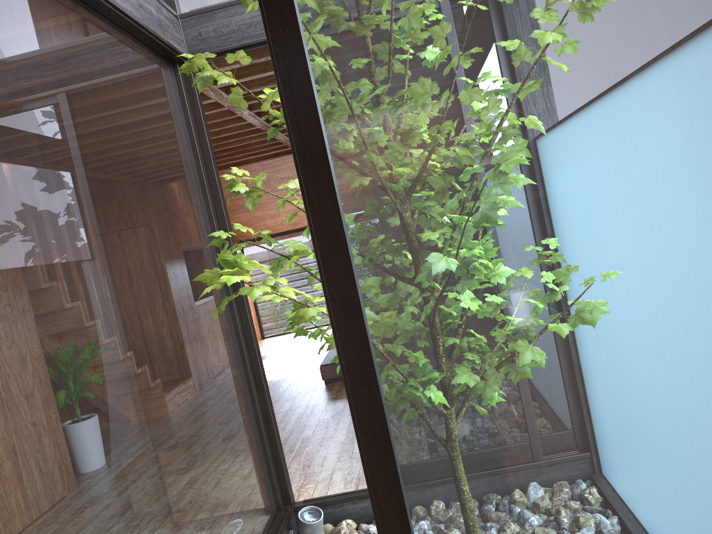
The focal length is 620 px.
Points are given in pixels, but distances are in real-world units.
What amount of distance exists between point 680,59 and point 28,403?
1.47 m

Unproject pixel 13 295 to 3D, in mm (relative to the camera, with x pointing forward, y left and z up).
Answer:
(1450, 829, -58)

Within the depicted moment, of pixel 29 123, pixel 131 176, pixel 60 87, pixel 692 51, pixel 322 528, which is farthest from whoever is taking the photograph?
pixel 322 528

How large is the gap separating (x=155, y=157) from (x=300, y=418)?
2.74 m

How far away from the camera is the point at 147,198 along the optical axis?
7.64 feet

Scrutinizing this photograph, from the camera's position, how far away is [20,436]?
4.50 feet

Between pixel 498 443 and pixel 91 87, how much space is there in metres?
1.82

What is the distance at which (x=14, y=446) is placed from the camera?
1346 millimetres

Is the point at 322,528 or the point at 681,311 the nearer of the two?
the point at 681,311

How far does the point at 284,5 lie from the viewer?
2.94ft

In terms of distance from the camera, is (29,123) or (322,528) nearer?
(29,123)

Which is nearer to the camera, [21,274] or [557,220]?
[557,220]

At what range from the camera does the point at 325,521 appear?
312 centimetres

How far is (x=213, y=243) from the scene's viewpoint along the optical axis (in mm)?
2032

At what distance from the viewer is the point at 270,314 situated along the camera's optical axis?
9.56 meters

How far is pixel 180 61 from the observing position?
293cm

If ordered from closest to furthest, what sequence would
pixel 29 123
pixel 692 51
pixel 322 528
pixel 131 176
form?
pixel 692 51 → pixel 29 123 → pixel 131 176 → pixel 322 528

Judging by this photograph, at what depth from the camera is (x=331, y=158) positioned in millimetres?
925

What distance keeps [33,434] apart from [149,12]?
187 centimetres

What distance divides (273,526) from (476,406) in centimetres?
230

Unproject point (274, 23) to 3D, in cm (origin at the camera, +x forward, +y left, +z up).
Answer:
(90, 13, 36)

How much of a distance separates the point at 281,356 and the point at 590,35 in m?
7.04

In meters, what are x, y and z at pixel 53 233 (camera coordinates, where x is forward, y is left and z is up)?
(1.67, 0.84, 0.10)
